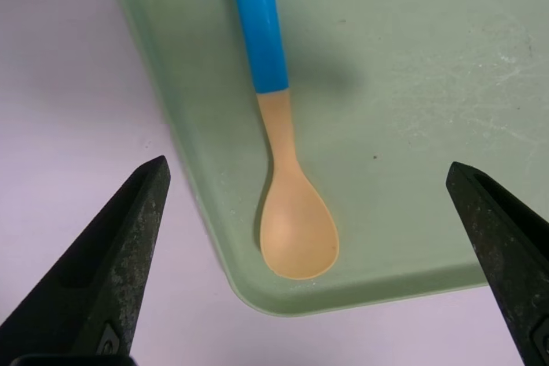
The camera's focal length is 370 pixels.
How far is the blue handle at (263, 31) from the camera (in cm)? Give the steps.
Physical size ≈ 1.4 cm
Opposite edges: (244, 35), (279, 29)
Size in the image = √((279 − 244)² + (35 − 29)²) = 36 px
Depth = focal length × physical size / size in the image = 370 × 1.4 / 36 = 14.4 cm
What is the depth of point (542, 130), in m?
0.177
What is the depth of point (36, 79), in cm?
17.0
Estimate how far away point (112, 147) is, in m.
0.185
